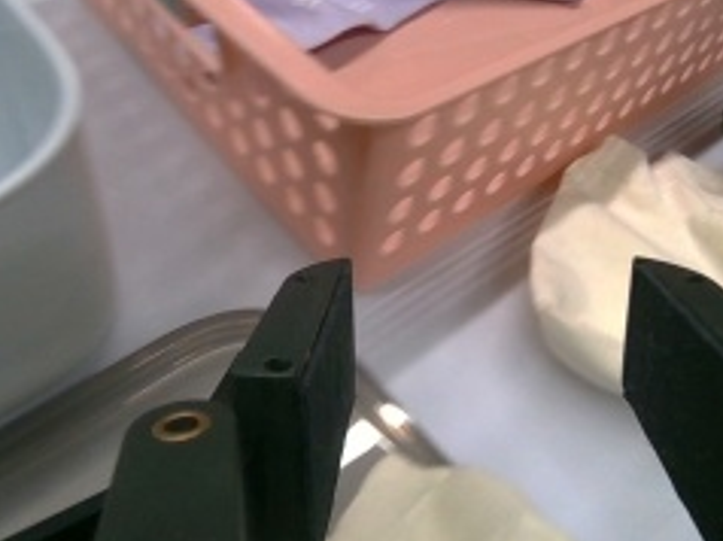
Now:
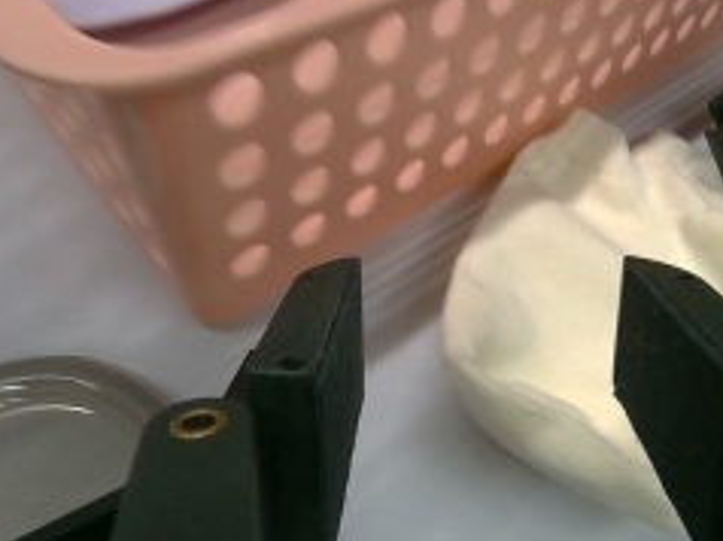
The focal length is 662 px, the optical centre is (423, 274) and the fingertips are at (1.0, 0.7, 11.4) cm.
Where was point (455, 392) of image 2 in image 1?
[539, 334]
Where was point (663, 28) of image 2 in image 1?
[672, 73]
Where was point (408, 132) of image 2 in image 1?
[502, 151]
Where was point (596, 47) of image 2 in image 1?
[626, 89]
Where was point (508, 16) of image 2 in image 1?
[575, 72]
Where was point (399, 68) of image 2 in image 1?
[508, 108]
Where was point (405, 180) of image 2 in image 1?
[491, 186]
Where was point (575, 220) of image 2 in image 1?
[612, 218]
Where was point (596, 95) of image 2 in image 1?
[621, 123]
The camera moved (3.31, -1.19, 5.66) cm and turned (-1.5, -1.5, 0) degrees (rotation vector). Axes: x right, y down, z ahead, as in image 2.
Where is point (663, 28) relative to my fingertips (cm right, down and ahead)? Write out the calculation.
Match in image 1: (672, 73)
Lens distortion: small
Without the rotation = (672, 73) rotated by (1.5, 1.5, 0) degrees = (694, 52)
Parallax in x = 694 - 663 = 31 px
Pixels from centre = 694 - 423 = 271 px
Depth = (focal length * move right - pixels from centre * move ahead) / parallax = (662 * 3.31 - 271 * 5.66) / 31 = (2191.22 - 1533.86) / 31 = 657.36 / 31 = 21.2 cm
Right of the camera = (x - centre x) * depth / focal length = (663 - 423) * 21.2 / 662 = 7.7 cm
Down from the camera = (y - centre y) * depth / focal length = (28 - 274) * 21.2 / 662 = -7.9 cm
From the fingertips = (right, down, depth) - fingertips = (7.7, -7.9, 21.2) - (1.0, 0.7, 11.4) = (6.7, -8.6, 9.8) cm
Between the fingers? no
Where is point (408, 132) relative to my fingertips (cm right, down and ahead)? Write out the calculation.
Match in image 1: (502, 151)
Lens distortion: small
Without the rotation = (502, 151) rotated by (1.5, 1.5, 0) degrees = (520, 133)
Parallax in x = 520 - 408 = 112 px
Pixels from centre = 520 - 423 = 97 px
Depth = (focal length * move right - pixels from centre * move ahead) / parallax = (662 * 3.31 - 97 * 5.66) / 112 = (2191.22 - 549.02) / 112 = 1642.2 / 112 = 14.7 cm
Right of the camera = (x - centre x) * depth / focal length = (408 - 423) * 14.7 / 662 = -0.3 cm
Down from the camera = (y - centre y) * depth / focal length = (132 - 274) * 14.7 / 662 = -3.2 cm
From the fingertips = (right, down, depth) - fingertips = (-0.3, -3.2, 14.7) - (1.0, 0.7, 11.4) = (-1.3, -3.9, 3.3) cm
Between the fingers? no
